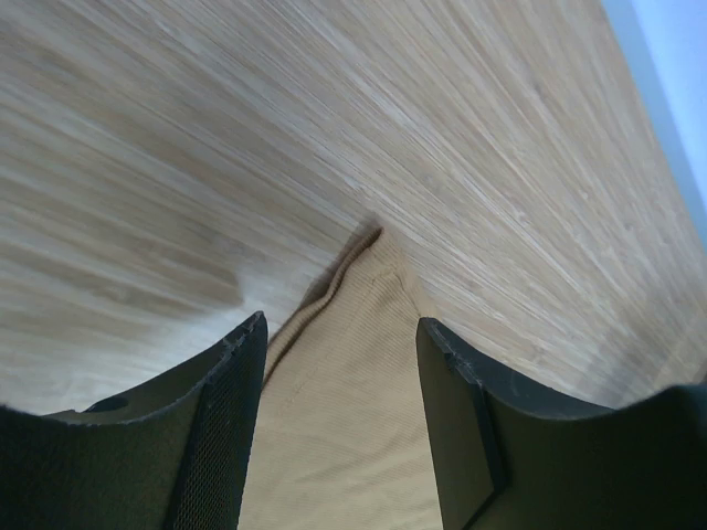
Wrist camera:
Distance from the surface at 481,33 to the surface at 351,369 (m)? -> 0.154
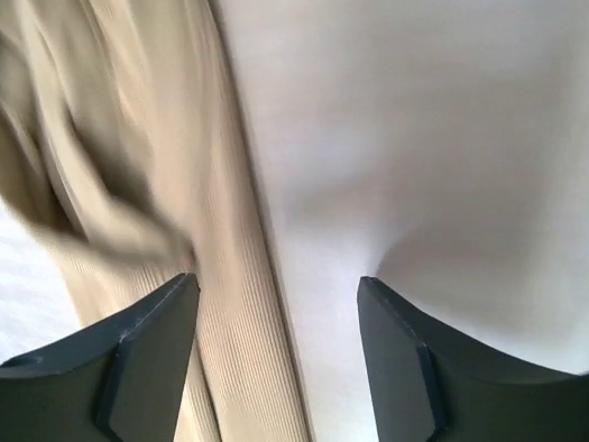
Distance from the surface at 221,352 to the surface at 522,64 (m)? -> 0.165
